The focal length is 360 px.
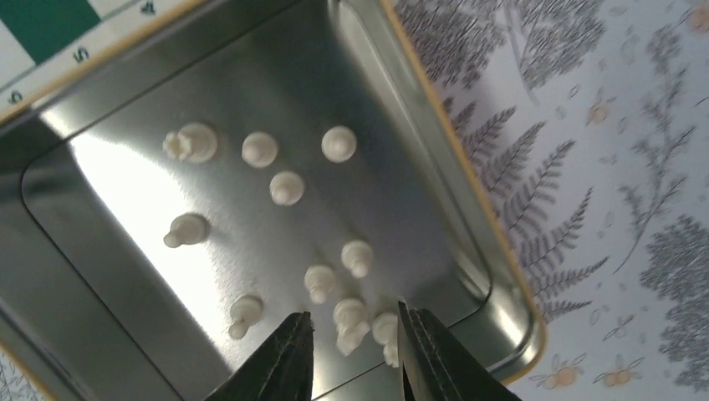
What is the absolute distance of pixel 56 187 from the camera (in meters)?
0.168

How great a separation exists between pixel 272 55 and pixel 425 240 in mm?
117

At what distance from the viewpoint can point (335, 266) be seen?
0.187 metres

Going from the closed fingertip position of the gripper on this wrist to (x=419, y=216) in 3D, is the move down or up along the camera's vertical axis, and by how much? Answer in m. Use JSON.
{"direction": "up", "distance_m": 0.027}

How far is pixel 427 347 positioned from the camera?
0.072 meters

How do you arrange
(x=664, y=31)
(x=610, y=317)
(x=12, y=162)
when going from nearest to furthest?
(x=12, y=162), (x=664, y=31), (x=610, y=317)

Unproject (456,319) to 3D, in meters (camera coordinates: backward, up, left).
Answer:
(-0.197, -0.064, -0.055)

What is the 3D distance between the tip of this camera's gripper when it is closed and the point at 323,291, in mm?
78

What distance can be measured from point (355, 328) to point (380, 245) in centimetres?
4.3

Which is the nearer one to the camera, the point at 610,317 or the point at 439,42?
the point at 439,42

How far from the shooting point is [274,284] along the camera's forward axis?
18.6cm

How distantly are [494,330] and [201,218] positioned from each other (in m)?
0.152

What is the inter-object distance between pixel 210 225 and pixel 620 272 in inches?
9.00

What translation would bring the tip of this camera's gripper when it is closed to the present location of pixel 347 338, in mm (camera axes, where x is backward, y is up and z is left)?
(-72, -29, 6)

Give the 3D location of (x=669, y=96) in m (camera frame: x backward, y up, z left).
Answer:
(-0.186, 0.056, -0.164)

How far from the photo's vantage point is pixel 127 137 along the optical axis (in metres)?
0.166

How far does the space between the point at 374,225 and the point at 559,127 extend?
0.358ft

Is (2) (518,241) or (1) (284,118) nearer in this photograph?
(1) (284,118)

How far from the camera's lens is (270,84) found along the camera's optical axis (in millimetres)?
166

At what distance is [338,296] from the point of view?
7.49 inches

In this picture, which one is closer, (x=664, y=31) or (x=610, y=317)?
(x=664, y=31)

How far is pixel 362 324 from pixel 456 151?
0.094 metres

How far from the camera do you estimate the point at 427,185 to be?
0.184 meters

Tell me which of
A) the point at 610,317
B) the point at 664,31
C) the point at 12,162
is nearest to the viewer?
the point at 12,162

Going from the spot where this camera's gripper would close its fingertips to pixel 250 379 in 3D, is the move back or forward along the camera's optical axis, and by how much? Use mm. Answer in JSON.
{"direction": "back", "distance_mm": 35}

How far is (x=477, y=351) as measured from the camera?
0.172 metres

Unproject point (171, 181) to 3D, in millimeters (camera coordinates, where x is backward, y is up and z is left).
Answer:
(-172, 11, 88)
